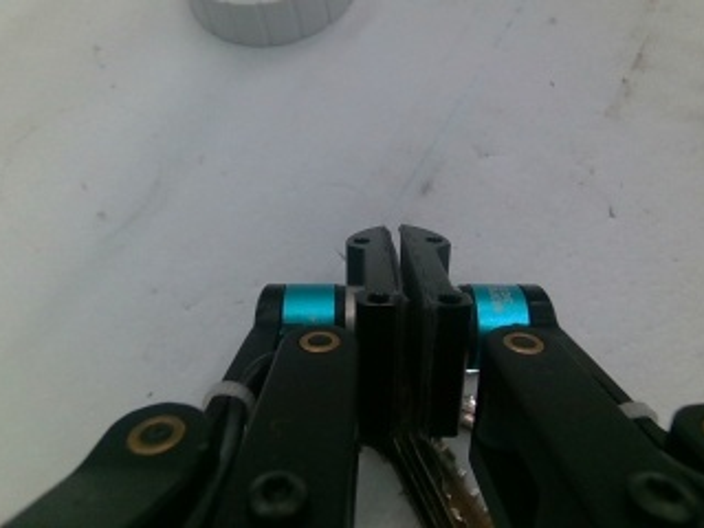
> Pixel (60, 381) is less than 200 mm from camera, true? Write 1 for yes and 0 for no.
1
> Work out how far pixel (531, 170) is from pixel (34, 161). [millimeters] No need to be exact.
About 145 mm
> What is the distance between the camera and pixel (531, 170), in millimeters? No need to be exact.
About 129 mm
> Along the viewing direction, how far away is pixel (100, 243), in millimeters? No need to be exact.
About 131 mm
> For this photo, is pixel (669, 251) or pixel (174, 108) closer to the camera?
Pixel (669, 251)
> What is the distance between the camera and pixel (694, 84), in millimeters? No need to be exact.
About 136 mm
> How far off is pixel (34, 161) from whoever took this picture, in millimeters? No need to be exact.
About 142 mm
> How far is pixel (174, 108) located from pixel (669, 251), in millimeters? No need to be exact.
About 143 mm
